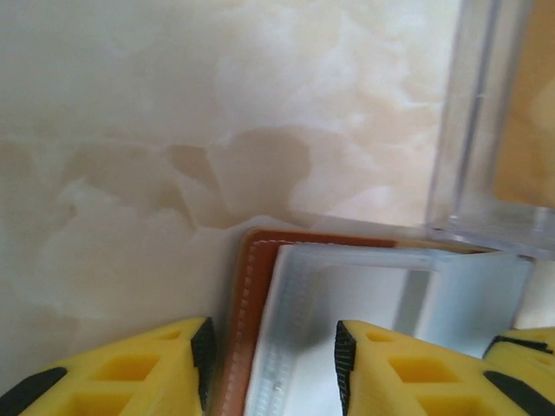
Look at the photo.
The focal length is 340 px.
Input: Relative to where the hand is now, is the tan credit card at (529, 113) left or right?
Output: right
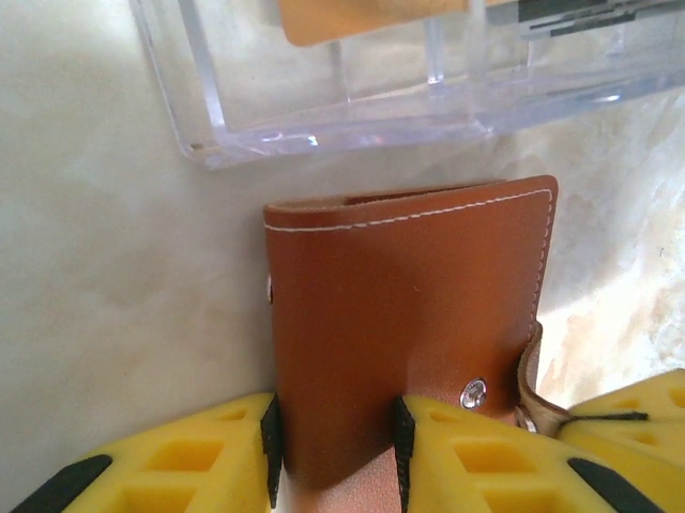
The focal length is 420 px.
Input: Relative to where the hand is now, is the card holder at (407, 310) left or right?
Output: right
